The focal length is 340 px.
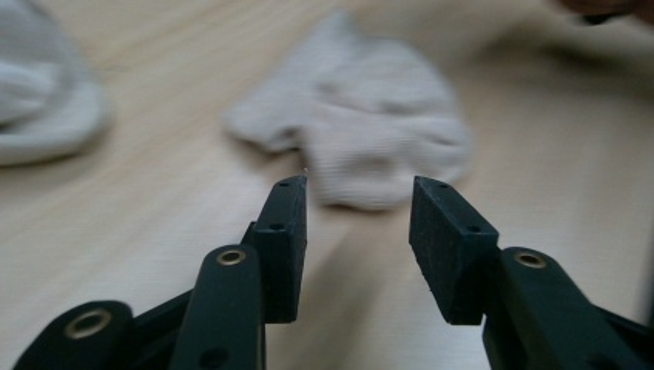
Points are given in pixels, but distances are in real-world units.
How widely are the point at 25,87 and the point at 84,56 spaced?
0.045 metres

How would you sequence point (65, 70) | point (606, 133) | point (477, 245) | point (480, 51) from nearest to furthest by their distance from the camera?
point (477, 245)
point (65, 70)
point (606, 133)
point (480, 51)

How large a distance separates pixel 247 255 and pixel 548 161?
0.531 feet

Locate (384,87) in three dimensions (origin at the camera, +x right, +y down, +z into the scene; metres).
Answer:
(0.026, -0.044, 0.148)

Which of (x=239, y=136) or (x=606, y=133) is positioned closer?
(x=239, y=136)

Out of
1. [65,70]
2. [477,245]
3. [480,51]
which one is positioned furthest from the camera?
[480,51]

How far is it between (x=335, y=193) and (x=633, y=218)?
139mm

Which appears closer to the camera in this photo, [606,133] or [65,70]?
[65,70]

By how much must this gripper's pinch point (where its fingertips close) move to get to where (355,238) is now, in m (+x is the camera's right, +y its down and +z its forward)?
(0.002, 0.014, 0.020)

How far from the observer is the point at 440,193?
0.087 meters

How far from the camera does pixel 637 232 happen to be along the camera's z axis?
5.86 inches

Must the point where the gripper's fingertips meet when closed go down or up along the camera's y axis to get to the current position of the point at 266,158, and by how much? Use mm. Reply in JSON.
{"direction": "up", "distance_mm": 20}

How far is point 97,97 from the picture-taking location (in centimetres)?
15.3

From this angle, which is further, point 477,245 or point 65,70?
point 65,70

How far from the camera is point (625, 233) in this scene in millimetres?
148

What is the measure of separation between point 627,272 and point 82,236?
215mm

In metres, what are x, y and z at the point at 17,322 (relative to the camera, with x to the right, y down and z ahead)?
(-0.098, 0.044, 0.106)

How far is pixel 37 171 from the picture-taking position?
13.4cm

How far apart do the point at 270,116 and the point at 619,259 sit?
0.162m

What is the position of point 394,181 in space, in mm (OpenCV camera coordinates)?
(26, -2, 132)

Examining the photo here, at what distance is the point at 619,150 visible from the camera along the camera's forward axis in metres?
0.175

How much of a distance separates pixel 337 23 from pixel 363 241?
0.120 m

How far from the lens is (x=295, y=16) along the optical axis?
0.671 feet

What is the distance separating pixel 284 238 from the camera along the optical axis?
70 millimetres

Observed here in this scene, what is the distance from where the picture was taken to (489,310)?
6.8 centimetres

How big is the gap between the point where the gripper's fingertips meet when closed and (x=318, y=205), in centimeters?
2.8

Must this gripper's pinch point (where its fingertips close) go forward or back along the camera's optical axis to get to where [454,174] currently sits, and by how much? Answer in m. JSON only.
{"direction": "forward", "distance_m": 0.036}
